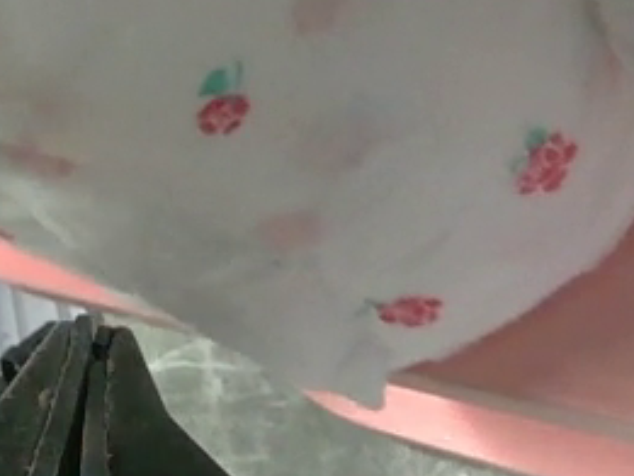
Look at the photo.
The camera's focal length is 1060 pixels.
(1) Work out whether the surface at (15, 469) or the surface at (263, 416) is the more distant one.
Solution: surface at (263, 416)
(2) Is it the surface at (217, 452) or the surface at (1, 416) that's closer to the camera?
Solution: surface at (1, 416)
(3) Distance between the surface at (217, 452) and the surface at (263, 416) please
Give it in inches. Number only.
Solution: 1.1
